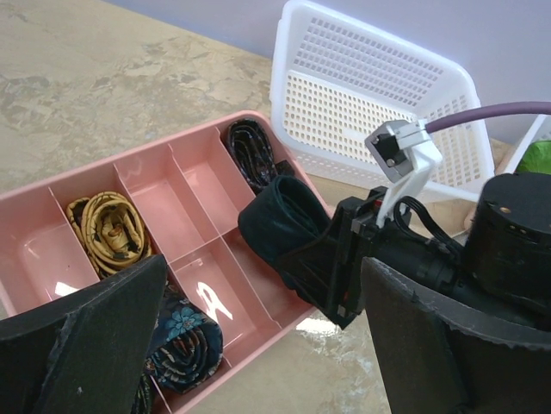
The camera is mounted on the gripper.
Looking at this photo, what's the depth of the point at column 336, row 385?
About 16.0in
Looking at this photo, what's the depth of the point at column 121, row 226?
About 12.8in
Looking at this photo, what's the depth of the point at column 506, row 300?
About 7.7in
